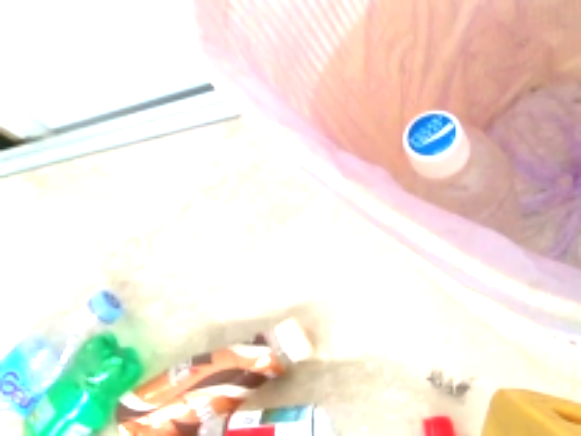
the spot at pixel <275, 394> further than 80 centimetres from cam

no

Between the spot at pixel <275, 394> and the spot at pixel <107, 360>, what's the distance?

approximately 14.9 centimetres

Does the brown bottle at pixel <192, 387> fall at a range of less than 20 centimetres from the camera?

no

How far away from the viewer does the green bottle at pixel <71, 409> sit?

approximately 45.7 centimetres

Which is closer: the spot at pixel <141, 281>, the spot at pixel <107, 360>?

the spot at pixel <107, 360>

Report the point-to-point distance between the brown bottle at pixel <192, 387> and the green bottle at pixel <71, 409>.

approximately 12.3 centimetres

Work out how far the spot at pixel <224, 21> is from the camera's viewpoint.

approximately 21.9 centimetres

